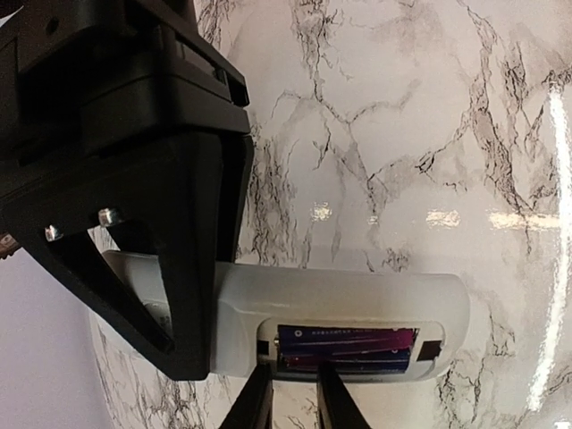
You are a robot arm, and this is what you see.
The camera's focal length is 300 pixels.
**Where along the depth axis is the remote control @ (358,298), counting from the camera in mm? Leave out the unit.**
87

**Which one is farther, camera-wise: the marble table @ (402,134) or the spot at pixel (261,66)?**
spot at pixel (261,66)

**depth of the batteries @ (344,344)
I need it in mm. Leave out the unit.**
88

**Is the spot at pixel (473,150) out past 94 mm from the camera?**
Yes.

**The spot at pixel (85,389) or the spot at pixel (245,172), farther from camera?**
spot at pixel (85,389)

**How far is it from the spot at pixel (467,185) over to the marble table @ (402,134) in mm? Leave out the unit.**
50

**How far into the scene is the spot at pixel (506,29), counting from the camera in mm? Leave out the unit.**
128

